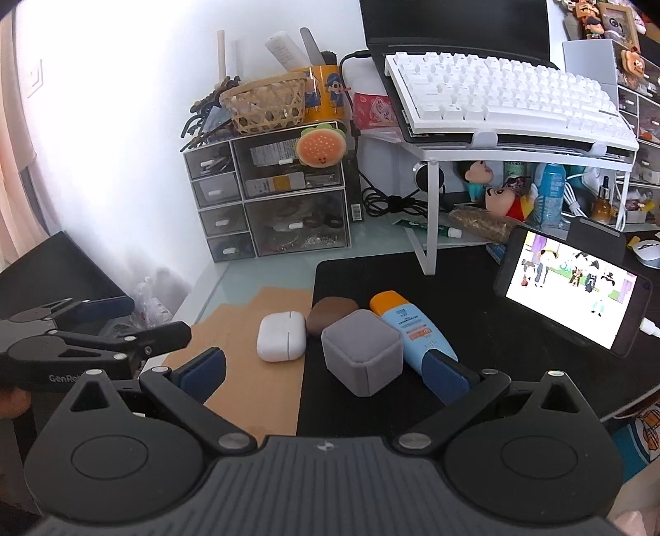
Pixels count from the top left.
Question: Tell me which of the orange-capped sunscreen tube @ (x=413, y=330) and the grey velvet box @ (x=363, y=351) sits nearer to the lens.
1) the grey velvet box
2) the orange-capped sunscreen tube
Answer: 1

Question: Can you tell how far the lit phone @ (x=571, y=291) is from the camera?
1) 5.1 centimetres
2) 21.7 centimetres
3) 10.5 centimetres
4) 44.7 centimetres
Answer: 2

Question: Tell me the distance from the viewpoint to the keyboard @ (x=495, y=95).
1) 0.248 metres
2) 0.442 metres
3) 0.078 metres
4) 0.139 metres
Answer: 1

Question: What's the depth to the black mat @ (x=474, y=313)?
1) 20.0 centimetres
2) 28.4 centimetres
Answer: 2

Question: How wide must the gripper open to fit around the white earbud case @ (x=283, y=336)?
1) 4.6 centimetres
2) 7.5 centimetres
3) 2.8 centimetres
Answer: 1

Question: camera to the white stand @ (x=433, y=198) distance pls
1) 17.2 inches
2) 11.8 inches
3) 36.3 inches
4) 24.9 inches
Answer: 2

